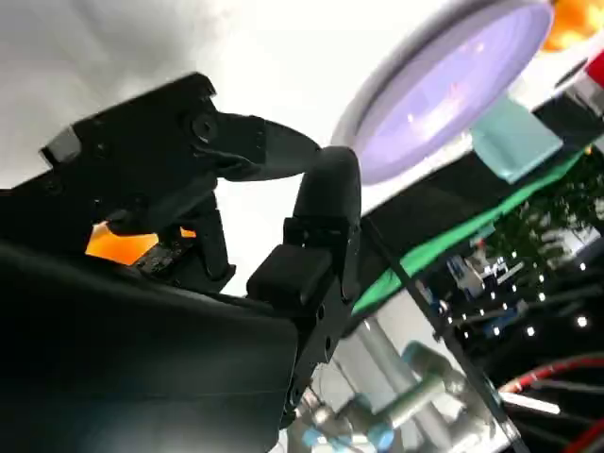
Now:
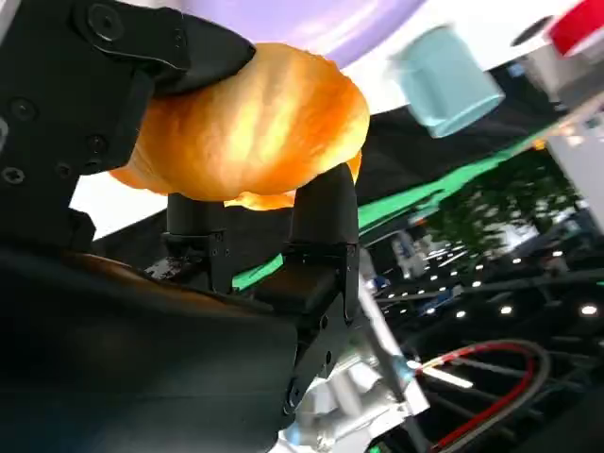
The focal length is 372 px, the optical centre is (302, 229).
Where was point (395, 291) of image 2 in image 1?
[455, 314]
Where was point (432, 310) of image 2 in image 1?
[499, 331]
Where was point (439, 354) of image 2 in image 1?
[514, 377]
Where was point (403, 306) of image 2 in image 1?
[465, 329]
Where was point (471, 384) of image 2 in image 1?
[558, 408]
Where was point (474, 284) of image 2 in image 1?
[539, 298]
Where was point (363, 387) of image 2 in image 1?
[450, 417]
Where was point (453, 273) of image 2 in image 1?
[514, 288]
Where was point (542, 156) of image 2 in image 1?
[590, 156]
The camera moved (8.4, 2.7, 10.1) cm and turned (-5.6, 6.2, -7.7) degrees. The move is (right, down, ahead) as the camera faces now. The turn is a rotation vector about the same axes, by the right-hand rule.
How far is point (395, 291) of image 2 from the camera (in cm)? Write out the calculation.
Match in image 1: (455, 314)
Lens distortion: small
Without the rotation = (455, 314) rotated by (5.6, -6.2, 7.7) degrees = (398, 290)
Shift in x = 398 − 395 = 3 px, too small to triangulate
Depth ≈ 558.7 cm
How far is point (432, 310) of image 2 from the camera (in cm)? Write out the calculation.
Match in image 1: (499, 331)
Lens distortion: small
Without the rotation = (499, 331) rotated by (5.6, -6.2, 7.7) degrees = (435, 310)
Shift in x = 435 − 432 = 3 px, too small to triangulate
Depth ≈ 563.0 cm
